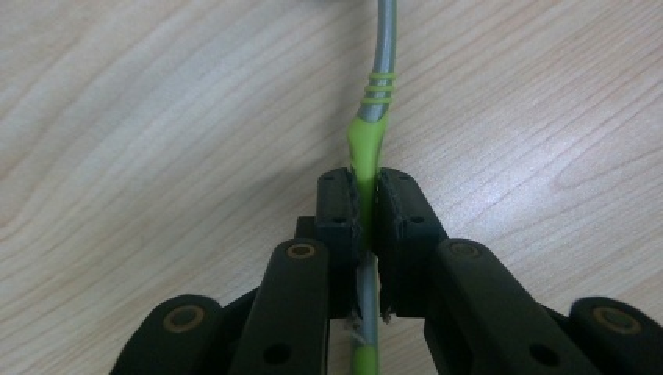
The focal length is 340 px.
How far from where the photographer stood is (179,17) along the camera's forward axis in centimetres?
11.6

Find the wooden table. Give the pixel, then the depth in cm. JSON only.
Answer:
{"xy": [158, 117], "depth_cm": 11.9}

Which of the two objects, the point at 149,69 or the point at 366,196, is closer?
the point at 366,196

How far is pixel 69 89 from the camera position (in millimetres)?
118

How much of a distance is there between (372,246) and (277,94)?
61 millimetres

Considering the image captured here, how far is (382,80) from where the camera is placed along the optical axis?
0.089 metres

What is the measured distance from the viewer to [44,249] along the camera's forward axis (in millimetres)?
122

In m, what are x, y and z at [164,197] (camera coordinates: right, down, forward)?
(-0.059, 0.003, 0.120)

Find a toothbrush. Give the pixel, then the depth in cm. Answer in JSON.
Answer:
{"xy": [371, 128], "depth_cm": 9.2}

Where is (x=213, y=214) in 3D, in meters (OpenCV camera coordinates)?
(-0.042, 0.010, 0.121)

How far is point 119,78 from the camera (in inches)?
4.63

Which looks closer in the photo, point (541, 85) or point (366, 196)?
point (366, 196)

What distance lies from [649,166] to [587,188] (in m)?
0.023

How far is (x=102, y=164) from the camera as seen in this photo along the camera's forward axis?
0.120 metres

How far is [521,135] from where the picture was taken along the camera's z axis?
118 millimetres

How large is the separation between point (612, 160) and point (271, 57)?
4.92 inches

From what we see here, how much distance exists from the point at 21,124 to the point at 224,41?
0.078m

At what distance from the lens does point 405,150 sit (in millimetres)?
119
